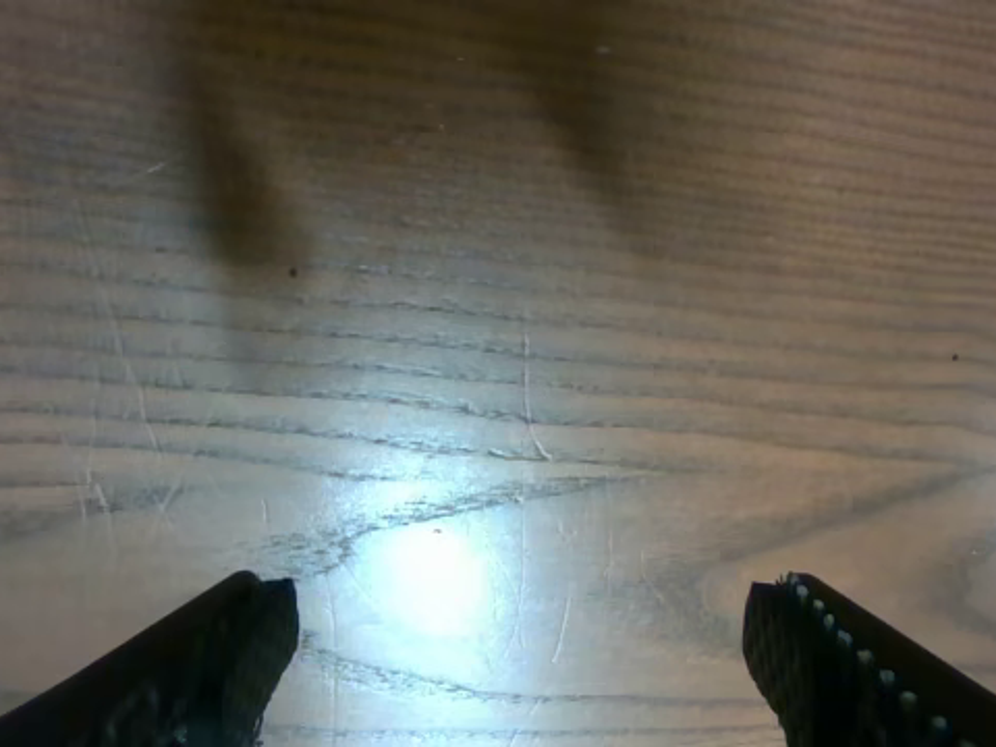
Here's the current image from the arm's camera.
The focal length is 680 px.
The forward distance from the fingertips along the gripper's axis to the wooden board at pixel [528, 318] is 72 mm.
